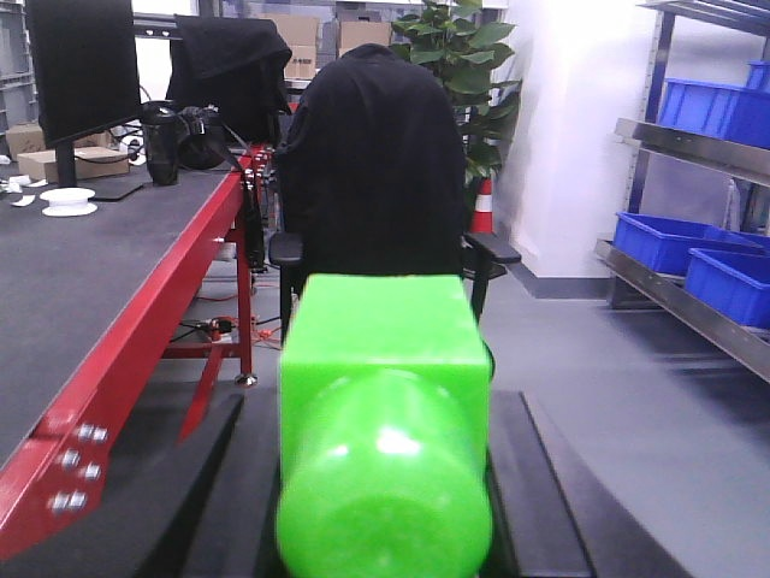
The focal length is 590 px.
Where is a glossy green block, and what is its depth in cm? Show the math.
Pixel: (386, 361)
Edge pixels: (280, 426), (487, 426)
Size in pixels = 487 - 280 = 207 px
Real size: about 3.1 cm
Distance = focal length * real size / size in pixels = 590 * 3.1 / 207 = 8.8 cm
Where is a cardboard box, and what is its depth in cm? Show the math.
Pixel: (356, 33)
Edge pixels: (339, 37), (390, 37)
Size in pixels = 390 - 339 = 51 px
Real size: about 24.5 cm
Distance = focal length * real size / size in pixels = 590 * 24.5 / 51 = 283.4 cm
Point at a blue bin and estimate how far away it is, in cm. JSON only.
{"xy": [730, 282], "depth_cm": 193.0}
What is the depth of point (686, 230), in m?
2.516
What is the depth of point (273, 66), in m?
2.054
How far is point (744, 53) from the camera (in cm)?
252.2
